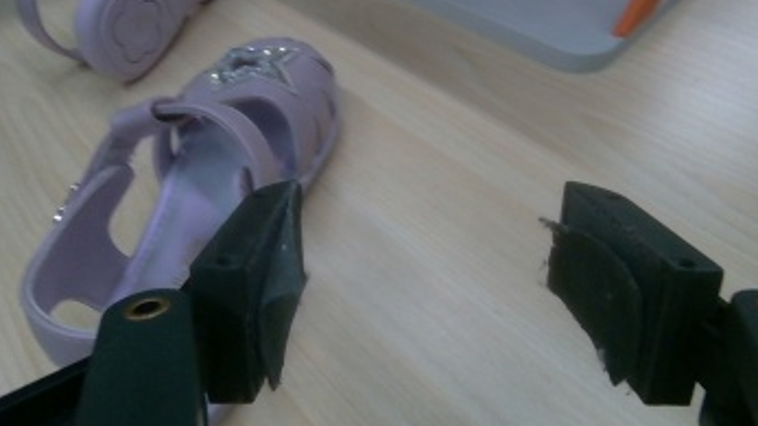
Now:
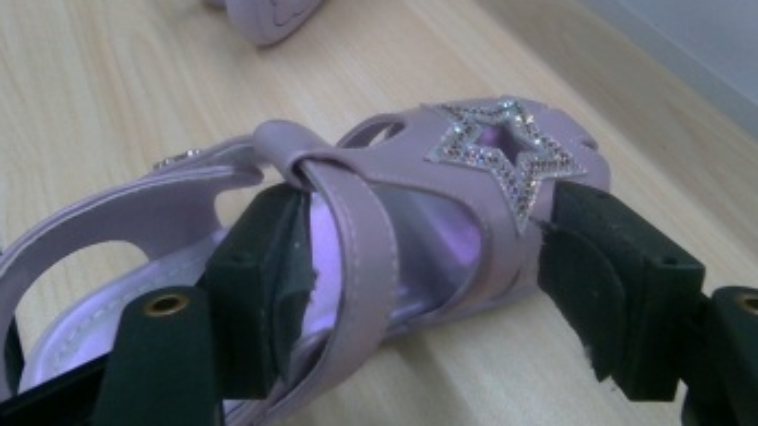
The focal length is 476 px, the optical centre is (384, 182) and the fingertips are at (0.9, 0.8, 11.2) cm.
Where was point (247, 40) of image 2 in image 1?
[114, 80]
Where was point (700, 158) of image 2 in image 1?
[479, 78]
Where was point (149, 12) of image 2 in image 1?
[34, 80]
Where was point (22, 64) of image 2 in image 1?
out of view
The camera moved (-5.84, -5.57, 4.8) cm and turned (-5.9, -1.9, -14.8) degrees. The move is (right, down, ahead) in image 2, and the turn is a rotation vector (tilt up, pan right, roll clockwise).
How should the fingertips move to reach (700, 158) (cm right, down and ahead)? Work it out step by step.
In image 1: (479, 78)
Lens distortion: small
With the camera's turn undone = (479, 78) rotated by (5.9, 1.9, 14.8) degrees = (529, 56)
Parallax in x = 529 - 700 = -171 px
Pixels from centre = 529 - 384 = 145 px
Depth = (focal length · move right - pixels from centre · move ahead) / parallax = (476 · (-5.84) - 145 · 4.8) / (-171) = (-2779.84 - 696) / (-171) = -3475.84 / (-171) = 20.3 cm
Right of the camera ≈ 13.6 cm
Down from the camera ≈ -1.1 cm
Offset = (right, down, depth) - fingertips = (13.6, -1.1, 20.3) - (0.9, 0.8, 11.2) = (12.7, -1.9, 9.1) cm
Between the fingers? no
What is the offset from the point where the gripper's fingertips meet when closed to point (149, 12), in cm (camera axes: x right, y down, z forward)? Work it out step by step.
In image 1: (34, 80)
Lens distortion: small
With the camera's turn undone = (34, 80) rotated by (5.9, 1.9, 14.8) degrees = (89, -56)
Parallax in y = -56 - 12 = -68 px
Pixels from centre = -56 - 182 = -238 px
Depth = (focal length · move down - pixels from centre · move ahead) / parallax = (476 · (-5.57) - (-238) · 4.8) / (-68) = (-2651.32 - (-1142.4)) / (-68) = -1508.92 / (-68) = 22.2 cm
Right of the camera ≈ -11.1 cm
Down from the camera ≈ -8.1 cm
Offset = (right, down, depth) - fingertips = (-11.1, -8.1, 22.2) - (0.9, 0.8, 11.2) = (-12.0, -8.9, 11.0) cm
Between the fingers? no
